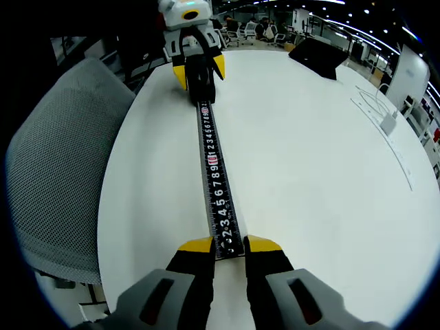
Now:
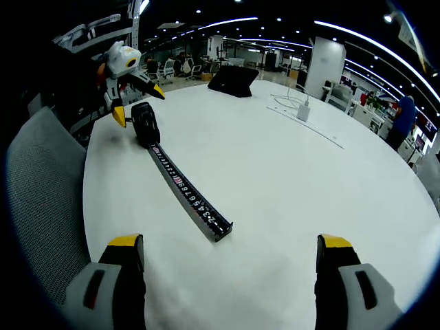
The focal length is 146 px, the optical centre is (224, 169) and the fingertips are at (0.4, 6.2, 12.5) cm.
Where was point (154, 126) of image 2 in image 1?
[209, 82]
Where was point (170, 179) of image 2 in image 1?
[203, 156]
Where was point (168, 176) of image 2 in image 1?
[202, 150]
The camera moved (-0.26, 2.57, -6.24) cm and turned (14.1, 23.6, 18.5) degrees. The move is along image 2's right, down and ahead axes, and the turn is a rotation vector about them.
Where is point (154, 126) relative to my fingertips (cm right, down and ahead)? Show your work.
Match in image 1: (209, 82)
Lens distortion: too large to triangulate
Depth ≈ 26.1 cm
Right of the camera ≈ -14.2 cm
Down from the camera ≈ -8.5 cm
Offset = (right, down, depth) - fingertips = (-14.2, -8.5, 26.1) - (0.4, 6.2, 12.5) = (-14.6, -14.7, 13.6) cm
If I closed now, would that point be between the fingertips? no
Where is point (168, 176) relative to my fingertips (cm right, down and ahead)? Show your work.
Match in image 1: (202, 150)
Lens distortion: too large to triangulate
Depth ≈ 21.3 cm
Right of the camera ≈ -8.7 cm
Down from the camera ≈ 1.1 cm
Offset = (right, down, depth) - fingertips = (-8.7, 1.1, 21.3) - (0.4, 6.2, 12.5) = (-9.1, -5.1, 8.8) cm
If I closed now, would that point be between the fingertips? no
